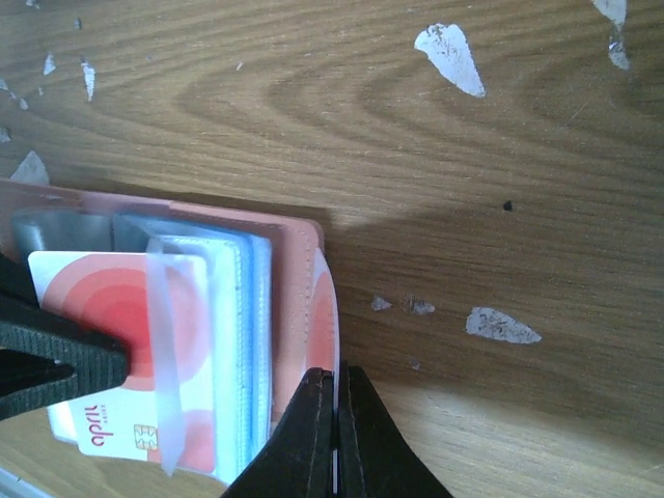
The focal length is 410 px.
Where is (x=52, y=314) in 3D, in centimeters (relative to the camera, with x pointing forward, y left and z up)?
(12.8, 9.0, -2.0)

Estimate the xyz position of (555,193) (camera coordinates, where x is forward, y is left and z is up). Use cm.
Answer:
(9.6, -5.3, 1.4)

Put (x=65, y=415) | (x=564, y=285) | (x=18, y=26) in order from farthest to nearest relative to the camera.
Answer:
1. (x=18, y=26)
2. (x=65, y=415)
3. (x=564, y=285)

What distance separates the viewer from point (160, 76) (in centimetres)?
14.0

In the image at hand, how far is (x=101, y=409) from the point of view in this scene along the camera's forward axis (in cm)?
14.1

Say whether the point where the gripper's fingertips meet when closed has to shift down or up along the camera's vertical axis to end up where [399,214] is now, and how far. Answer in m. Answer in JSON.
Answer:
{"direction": "up", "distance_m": 0.043}

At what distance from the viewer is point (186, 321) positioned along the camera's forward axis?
0.128 meters

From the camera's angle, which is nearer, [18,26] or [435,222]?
[435,222]

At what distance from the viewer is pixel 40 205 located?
173 millimetres

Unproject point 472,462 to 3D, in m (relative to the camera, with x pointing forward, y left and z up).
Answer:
(0.116, -0.040, -0.061)

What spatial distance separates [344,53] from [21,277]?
0.416 feet

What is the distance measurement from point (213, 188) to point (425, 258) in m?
0.075

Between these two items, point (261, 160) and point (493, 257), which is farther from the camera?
point (261, 160)

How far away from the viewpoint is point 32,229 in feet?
0.464

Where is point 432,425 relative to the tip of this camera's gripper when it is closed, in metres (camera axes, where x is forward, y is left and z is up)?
(0.023, -0.029, -0.019)

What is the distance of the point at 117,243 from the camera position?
0.138 metres

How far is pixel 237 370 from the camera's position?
129mm

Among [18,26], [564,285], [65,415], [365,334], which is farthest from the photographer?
[18,26]

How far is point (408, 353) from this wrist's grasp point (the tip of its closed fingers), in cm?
3.1

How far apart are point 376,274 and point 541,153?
0.174 feet

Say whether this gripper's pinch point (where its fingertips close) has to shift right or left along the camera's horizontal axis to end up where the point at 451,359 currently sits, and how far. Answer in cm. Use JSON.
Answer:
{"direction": "right", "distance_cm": 3.3}

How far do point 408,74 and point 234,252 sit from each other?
6.9 centimetres

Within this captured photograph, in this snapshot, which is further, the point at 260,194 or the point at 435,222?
the point at 260,194

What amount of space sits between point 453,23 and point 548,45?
0.023 m

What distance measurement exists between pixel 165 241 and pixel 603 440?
132 millimetres

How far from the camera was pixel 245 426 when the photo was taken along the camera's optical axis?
0.440 ft

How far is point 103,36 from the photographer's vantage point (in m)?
0.148
